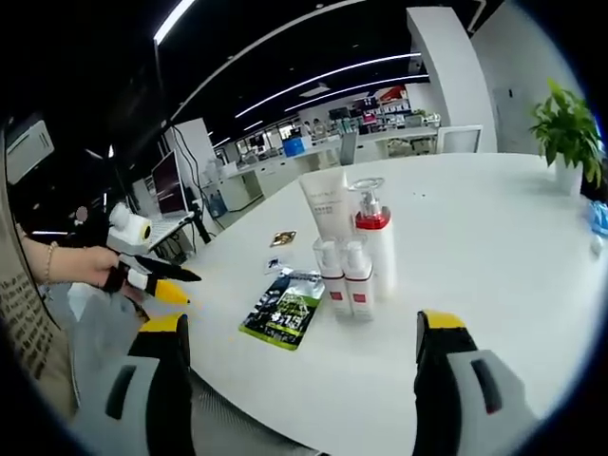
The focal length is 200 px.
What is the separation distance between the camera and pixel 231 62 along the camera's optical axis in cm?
219.0

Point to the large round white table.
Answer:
(494, 247)

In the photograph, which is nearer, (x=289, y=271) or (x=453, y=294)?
(x=453, y=294)

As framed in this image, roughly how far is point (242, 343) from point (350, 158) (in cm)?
205.1

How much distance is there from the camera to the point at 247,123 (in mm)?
5128

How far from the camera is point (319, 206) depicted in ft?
0.794

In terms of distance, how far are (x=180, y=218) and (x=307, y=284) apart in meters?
0.560

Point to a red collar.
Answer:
[371, 221]

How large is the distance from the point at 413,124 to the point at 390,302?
4.322 m

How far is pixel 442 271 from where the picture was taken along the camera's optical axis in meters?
0.252

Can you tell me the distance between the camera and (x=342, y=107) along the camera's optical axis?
4.721 meters

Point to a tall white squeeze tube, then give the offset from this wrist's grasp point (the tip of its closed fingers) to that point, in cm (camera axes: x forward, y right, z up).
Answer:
[328, 201], offset (10.7, 2.0, 8.6)

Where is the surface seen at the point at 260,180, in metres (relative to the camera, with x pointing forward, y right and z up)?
(3.190, -0.675, 0.787)

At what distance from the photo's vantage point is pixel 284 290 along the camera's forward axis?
0.342 meters

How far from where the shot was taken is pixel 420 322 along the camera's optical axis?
0.085 meters

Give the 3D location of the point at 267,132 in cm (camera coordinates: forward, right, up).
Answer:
(532.2, -100.1, 278.3)

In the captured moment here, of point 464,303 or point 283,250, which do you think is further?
point 283,250

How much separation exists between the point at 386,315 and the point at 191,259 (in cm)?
63.0

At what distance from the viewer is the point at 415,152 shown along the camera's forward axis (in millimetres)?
3444

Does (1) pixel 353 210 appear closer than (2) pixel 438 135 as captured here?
Yes
